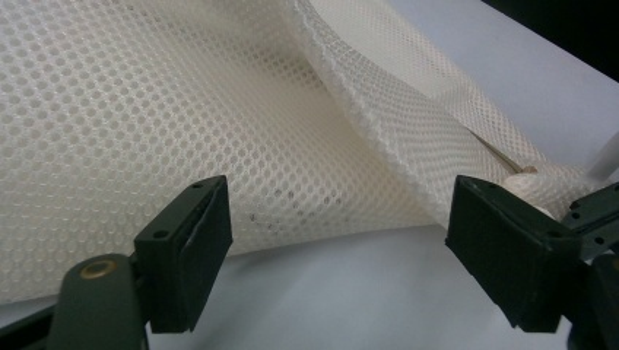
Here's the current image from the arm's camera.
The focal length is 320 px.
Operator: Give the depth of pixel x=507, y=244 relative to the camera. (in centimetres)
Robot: roughly 7.3 centimetres
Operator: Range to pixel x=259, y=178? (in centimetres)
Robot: roughly 12.7 centimetres
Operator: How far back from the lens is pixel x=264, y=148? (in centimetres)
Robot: roughly 14.3 centimetres
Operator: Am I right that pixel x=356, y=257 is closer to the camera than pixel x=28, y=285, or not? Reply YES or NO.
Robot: NO
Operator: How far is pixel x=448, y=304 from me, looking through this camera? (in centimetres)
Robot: roughly 15.6 centimetres
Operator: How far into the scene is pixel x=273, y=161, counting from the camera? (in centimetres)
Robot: roughly 14.1 centimetres
